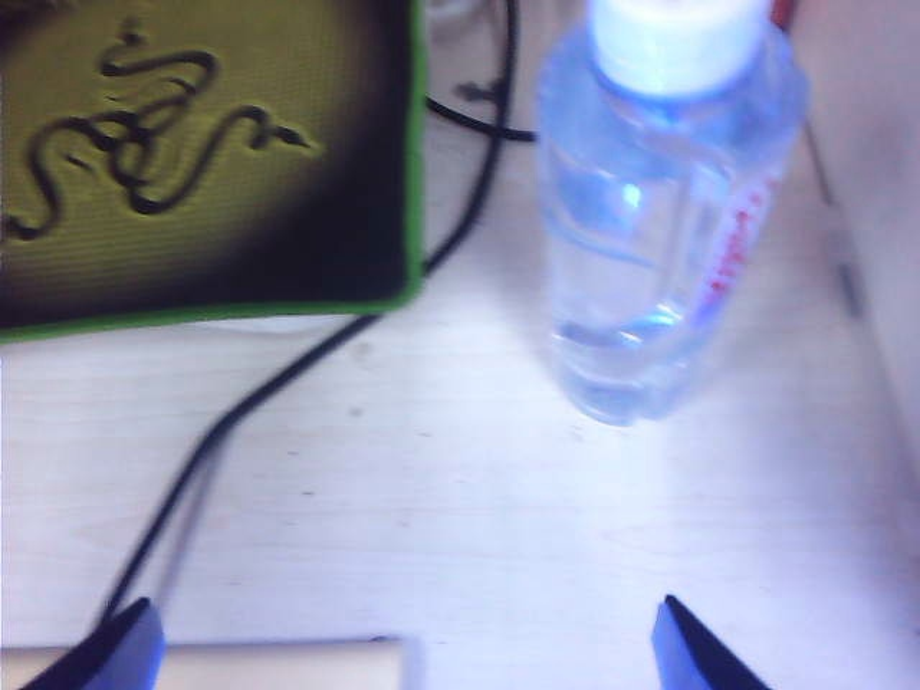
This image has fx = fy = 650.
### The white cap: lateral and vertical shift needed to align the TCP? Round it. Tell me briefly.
Shift 4 cm right and 7 cm up.

